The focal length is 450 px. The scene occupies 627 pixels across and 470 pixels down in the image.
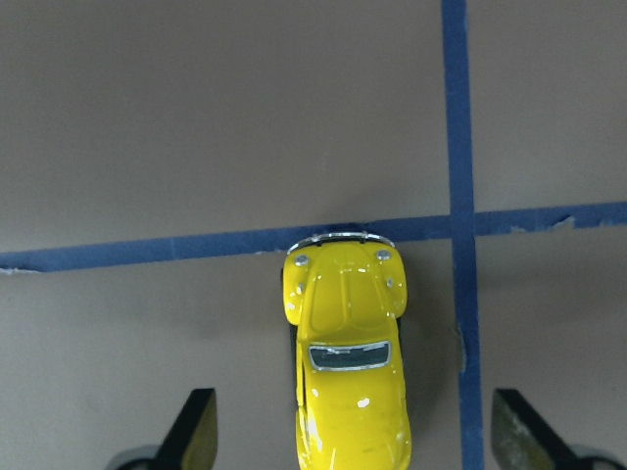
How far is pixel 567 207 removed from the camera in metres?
0.190

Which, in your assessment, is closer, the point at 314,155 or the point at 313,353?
the point at 313,353

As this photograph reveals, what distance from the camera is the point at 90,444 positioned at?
20.3 cm

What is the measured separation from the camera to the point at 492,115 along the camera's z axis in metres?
0.185

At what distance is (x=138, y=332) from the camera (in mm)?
196

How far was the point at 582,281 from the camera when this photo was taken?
195 mm

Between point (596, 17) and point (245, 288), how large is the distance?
180 mm

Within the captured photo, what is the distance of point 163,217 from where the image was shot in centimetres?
19.0

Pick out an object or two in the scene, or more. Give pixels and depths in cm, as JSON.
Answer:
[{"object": "yellow car", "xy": [348, 372], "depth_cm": 16.2}]

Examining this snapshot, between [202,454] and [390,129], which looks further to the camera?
[390,129]

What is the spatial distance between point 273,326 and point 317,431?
0.161 feet

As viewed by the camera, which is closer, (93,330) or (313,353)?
(313,353)

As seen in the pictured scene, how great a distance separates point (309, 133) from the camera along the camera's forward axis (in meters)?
0.185

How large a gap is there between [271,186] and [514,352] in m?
0.128

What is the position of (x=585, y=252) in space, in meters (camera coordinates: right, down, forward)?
(0.114, 0.007, 0.193)

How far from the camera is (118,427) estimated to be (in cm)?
20.2

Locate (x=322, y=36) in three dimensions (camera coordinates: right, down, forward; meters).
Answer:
(0.003, -0.080, 0.180)

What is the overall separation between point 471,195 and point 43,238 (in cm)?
18.0
